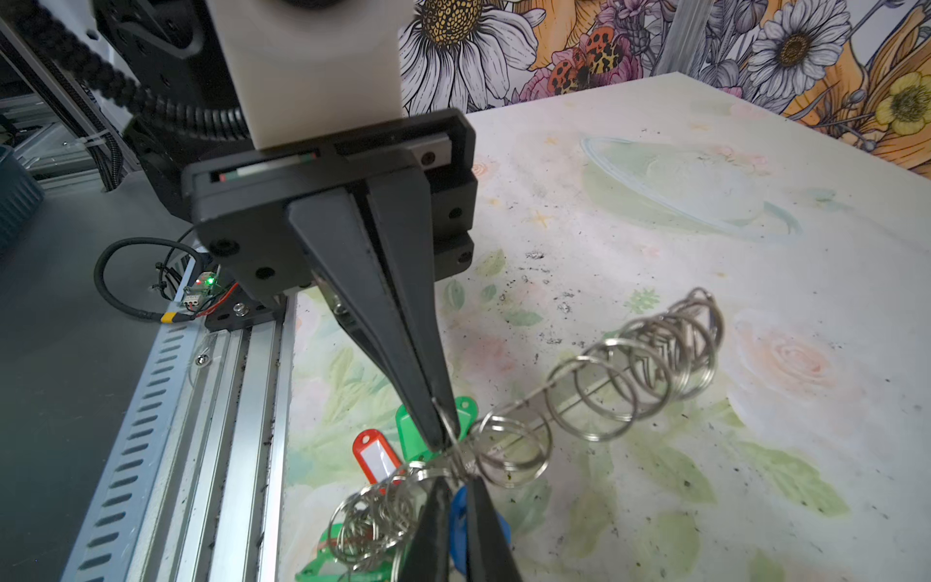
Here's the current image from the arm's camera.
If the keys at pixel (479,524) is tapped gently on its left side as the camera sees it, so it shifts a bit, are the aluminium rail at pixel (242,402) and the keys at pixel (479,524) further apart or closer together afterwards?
Further apart

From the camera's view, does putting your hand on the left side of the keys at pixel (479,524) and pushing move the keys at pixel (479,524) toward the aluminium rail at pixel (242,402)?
No

